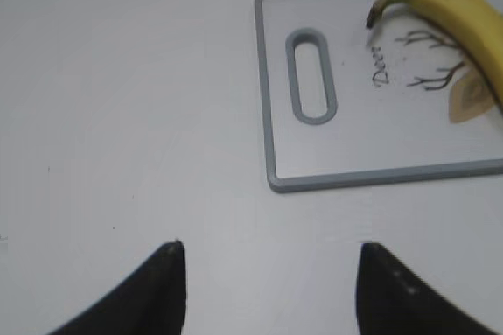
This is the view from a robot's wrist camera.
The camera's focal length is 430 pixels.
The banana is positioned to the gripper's right.
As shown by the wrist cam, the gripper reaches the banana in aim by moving up.
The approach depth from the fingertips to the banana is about 31.1 centimetres.
